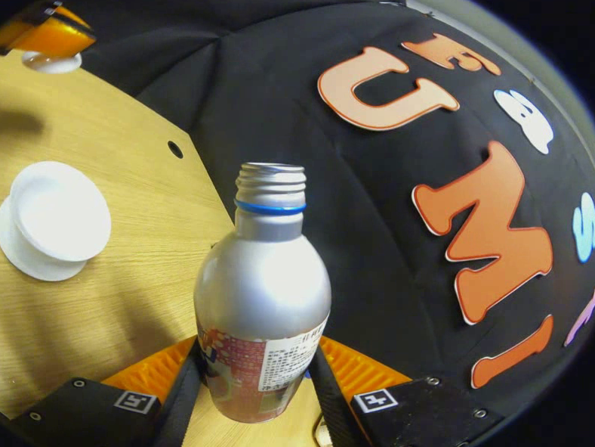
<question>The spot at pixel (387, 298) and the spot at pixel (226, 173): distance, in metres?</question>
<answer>about 0.446m</answer>
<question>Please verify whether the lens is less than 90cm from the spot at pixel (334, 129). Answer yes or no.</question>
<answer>yes</answer>
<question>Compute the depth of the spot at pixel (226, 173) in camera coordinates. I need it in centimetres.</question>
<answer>about 50.3cm</answer>
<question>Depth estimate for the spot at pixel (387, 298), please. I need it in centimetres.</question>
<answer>about 42.4cm</answer>
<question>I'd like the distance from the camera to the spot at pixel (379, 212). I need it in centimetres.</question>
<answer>about 43.8cm</answer>
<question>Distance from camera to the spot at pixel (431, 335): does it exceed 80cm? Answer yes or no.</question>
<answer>no</answer>
